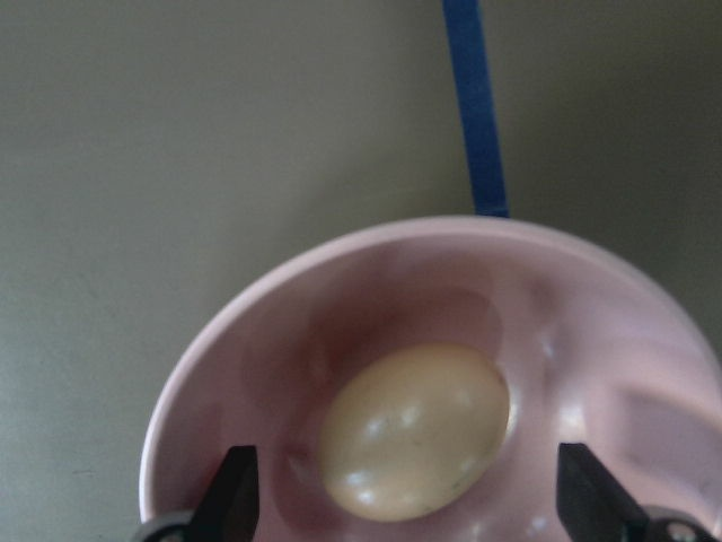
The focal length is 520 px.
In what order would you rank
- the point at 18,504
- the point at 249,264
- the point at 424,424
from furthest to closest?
the point at 18,504 > the point at 249,264 > the point at 424,424

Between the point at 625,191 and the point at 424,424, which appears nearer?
the point at 424,424

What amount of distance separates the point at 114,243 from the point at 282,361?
0.06m

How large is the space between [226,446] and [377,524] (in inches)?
2.40

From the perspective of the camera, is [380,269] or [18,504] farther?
[18,504]

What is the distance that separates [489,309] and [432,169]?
44 millimetres

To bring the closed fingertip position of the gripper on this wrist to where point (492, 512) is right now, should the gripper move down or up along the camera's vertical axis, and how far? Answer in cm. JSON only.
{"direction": "down", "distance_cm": 1.9}

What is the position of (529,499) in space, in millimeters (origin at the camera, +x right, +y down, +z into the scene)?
(51, 72, 163)

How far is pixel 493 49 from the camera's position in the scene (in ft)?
0.48

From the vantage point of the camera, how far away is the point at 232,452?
140 millimetres

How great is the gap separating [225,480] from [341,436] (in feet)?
0.10

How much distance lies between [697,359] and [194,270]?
13.4cm

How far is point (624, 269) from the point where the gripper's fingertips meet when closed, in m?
0.09

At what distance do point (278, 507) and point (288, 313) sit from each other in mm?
62

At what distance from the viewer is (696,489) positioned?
12.6 cm

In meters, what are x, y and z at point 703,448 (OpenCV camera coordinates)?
(0.080, 0.043, 0.123)

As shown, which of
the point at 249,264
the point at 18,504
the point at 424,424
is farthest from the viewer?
the point at 18,504

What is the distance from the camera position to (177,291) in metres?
0.16

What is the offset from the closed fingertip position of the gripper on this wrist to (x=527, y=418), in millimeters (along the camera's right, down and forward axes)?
(38, -12, 2)

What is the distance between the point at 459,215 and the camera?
0.522 ft

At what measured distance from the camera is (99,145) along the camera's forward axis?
5.88 inches

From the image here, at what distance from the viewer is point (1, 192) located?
5.98 inches

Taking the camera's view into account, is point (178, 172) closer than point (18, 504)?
Yes

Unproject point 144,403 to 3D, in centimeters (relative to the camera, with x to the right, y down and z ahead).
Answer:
(-7.2, 4.4, 17.1)

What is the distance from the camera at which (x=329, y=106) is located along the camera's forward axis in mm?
148

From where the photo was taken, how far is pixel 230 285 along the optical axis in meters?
0.16

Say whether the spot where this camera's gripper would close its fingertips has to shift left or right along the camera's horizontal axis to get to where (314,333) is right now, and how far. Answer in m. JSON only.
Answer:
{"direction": "left", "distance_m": 0.027}
